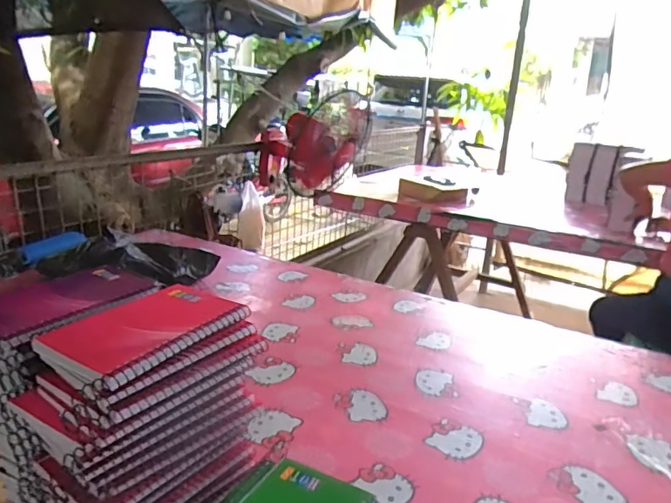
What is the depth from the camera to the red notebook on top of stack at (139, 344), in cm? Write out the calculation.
Edges: (58, 375), (247, 306)
Physical size across the line of sight ≈ 15.3 cm
Size in the image = √((247 − 58)² + (375 − 306)²) = 201 px
Focal length ≈ 510 px
Depth = focal length × physical size ÷ size in the image = 510 × 15.3 ÷ 201 = 38.8 cm
